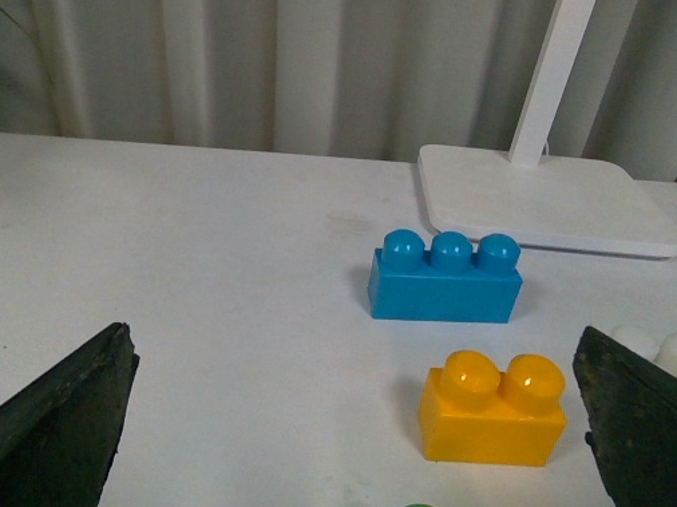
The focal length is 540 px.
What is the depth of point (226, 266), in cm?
41.0
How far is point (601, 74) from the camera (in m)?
0.561
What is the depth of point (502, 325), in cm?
36.9
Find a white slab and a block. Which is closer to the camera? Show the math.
White slab: pixel (565, 204), depth ≈ 48.8 cm
Block: pixel (485, 416), depth ≈ 25.6 cm
Comparison: 25.6 < 48.8
Closer to the camera: block
